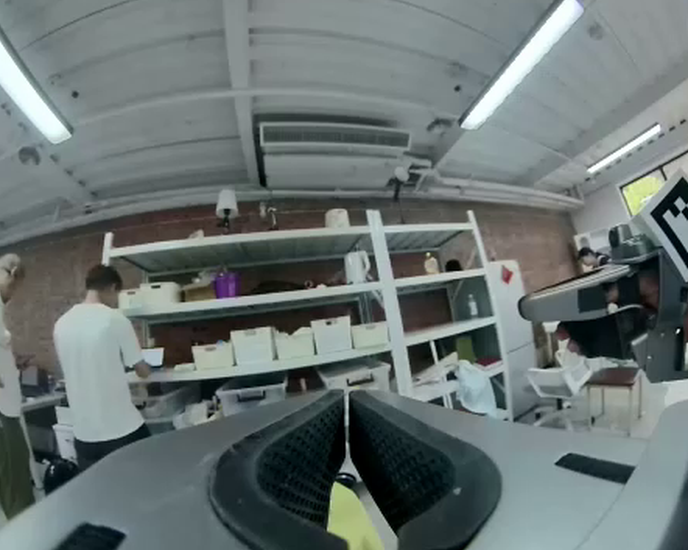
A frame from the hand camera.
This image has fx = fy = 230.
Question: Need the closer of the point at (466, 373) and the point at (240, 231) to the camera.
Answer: point at (466, 373)

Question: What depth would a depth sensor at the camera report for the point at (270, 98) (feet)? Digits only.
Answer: 5.1

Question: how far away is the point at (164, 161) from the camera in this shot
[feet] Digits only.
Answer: 6.0

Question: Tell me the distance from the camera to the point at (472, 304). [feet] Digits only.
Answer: 6.8

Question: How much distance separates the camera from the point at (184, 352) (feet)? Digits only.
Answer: 5.8

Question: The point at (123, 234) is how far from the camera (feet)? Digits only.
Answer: 6.1

